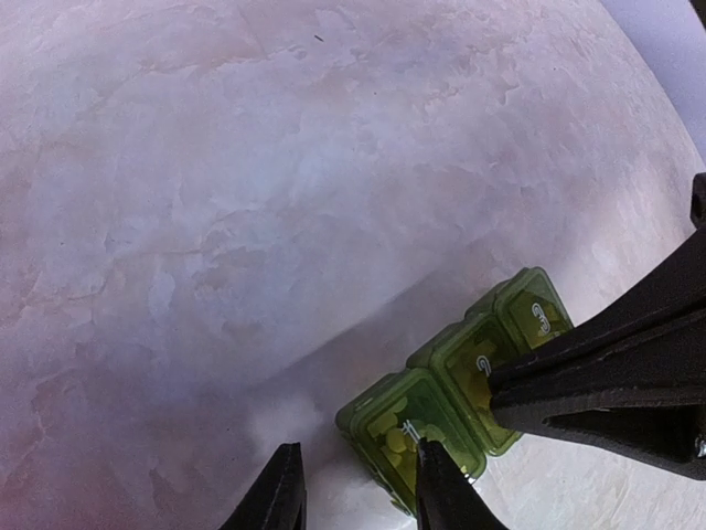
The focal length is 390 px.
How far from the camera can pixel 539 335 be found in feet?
0.391

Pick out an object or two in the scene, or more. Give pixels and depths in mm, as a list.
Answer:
- box [520, 315]: 118 mm

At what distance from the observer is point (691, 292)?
0.200 ft

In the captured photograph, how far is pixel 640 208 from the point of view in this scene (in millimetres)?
211

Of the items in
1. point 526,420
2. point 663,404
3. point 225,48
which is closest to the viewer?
point 663,404

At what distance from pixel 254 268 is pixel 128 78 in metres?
0.091

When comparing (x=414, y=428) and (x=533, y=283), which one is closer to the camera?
(x=414, y=428)

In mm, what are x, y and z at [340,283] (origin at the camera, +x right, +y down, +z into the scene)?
(-5, 6, 128)

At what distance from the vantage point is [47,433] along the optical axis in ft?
0.275

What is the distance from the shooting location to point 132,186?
0.368 ft

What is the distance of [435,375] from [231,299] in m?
0.064

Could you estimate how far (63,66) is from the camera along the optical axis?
11.2 cm

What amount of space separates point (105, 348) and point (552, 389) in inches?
4.82

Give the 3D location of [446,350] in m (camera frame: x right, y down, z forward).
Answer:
(0.026, 0.024, 0.108)

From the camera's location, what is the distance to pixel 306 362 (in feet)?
0.385

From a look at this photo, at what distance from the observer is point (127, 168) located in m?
0.113

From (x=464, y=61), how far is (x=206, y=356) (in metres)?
0.186
